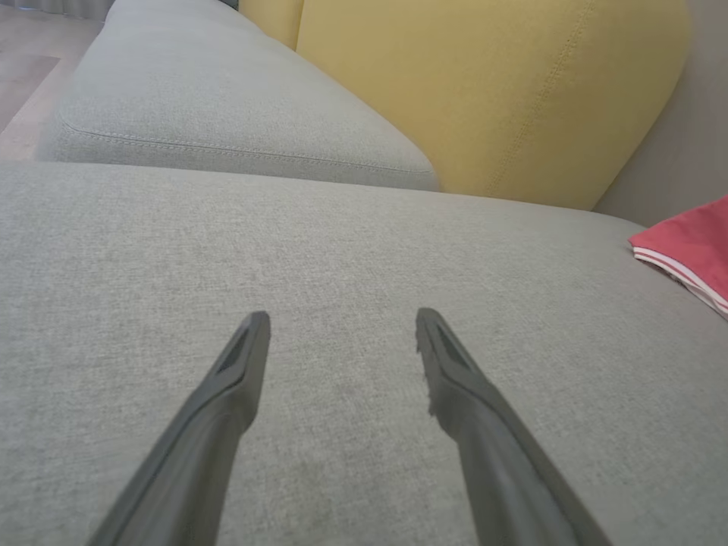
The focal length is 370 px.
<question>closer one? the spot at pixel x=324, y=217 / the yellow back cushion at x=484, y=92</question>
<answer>the spot at pixel x=324, y=217</answer>
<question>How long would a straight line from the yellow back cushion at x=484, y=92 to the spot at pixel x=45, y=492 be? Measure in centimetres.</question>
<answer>67.8 centimeters</answer>
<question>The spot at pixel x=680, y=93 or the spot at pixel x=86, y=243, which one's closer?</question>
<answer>the spot at pixel x=86, y=243</answer>
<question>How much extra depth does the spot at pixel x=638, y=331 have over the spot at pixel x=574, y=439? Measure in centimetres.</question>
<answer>9.0 centimeters</answer>
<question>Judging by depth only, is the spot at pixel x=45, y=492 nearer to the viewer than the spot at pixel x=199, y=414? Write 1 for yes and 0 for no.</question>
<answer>0</answer>
